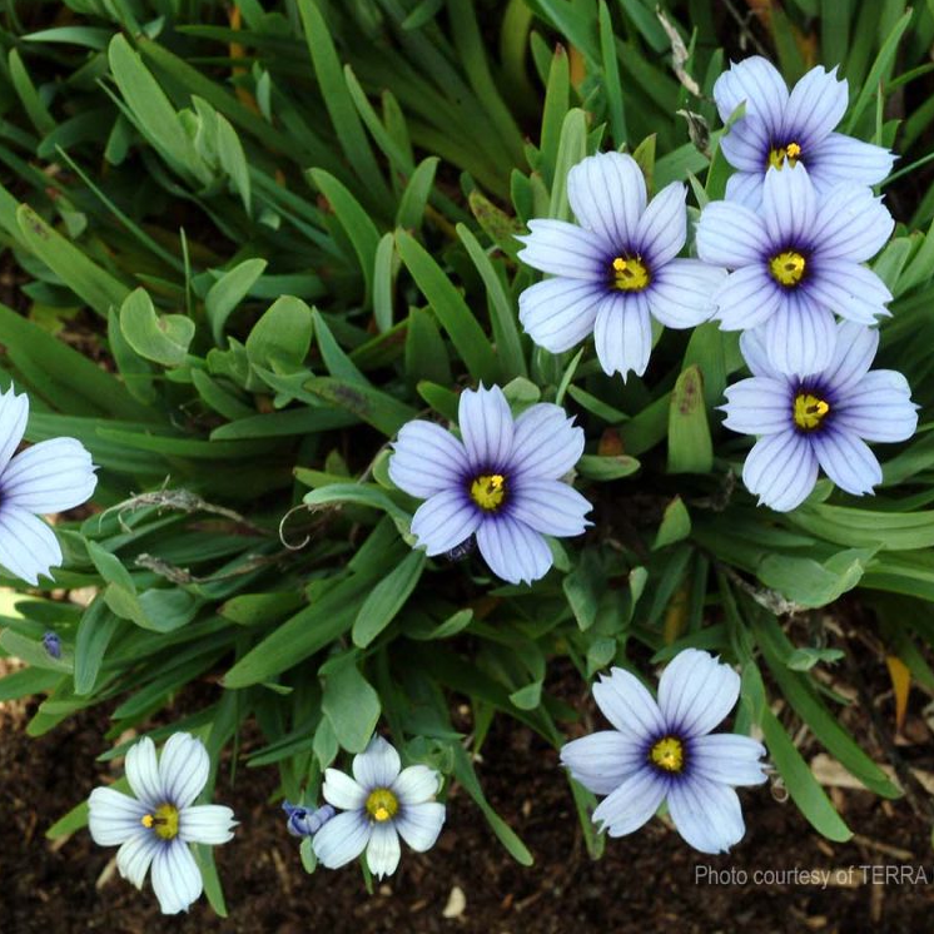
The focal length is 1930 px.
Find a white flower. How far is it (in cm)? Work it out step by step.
Position in the image: (160, 819)
Endpoints: (163, 910), (170, 736)
Apparent size = sqrt((170 - 163)**2 + (910 - 736)**2) = 174 px
True size ~ 2.0 cm
Depth = focal length * true size / apparent size = 1930 * 2.0 / 174 = 22.2 cm
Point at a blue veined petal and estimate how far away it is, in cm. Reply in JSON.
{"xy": [50, 476], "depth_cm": 19.7}
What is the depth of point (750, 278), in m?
0.190
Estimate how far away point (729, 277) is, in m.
0.189
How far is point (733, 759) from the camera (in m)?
0.208
